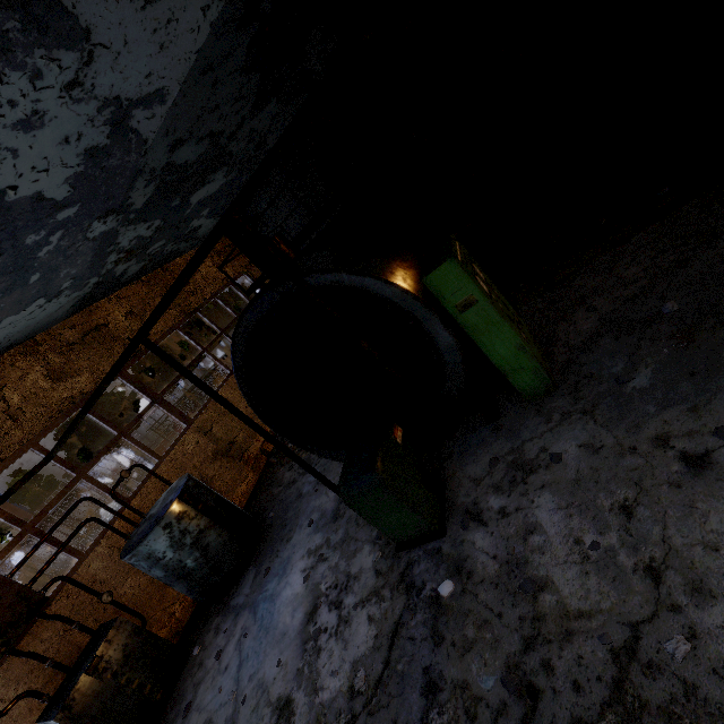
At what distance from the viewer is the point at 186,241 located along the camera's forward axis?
13133 millimetres

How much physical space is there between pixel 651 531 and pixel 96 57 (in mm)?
7726

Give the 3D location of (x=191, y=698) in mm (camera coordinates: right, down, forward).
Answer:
(-2894, 5720, 6152)

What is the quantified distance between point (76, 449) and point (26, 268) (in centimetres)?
3412

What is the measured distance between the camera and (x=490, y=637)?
11.4ft

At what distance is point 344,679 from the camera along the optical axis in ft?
14.1

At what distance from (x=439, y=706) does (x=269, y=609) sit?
12.7 ft

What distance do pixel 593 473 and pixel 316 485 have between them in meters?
5.84

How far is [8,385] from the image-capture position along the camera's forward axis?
318 inches

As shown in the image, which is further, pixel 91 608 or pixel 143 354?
pixel 143 354

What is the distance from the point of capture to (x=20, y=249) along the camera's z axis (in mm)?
5945

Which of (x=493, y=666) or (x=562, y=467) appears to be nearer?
(x=493, y=666)

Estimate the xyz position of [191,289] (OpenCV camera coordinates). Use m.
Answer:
(-6.40, -2.74, 13.62)

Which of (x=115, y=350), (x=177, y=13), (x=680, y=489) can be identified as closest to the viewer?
(x=680, y=489)

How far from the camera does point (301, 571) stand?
6387mm

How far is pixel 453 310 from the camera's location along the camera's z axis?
4.62 metres

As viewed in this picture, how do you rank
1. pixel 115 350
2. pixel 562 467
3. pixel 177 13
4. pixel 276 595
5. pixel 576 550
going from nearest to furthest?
pixel 576 550
pixel 562 467
pixel 177 13
pixel 276 595
pixel 115 350

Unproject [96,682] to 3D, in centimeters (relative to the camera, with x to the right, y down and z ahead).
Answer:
(-441, 534, 602)

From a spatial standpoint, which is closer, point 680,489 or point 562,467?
point 680,489

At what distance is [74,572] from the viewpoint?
7297mm

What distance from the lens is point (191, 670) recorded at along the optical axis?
673 cm

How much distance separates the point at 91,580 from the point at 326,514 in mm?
5060

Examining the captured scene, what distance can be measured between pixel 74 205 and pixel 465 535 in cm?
803
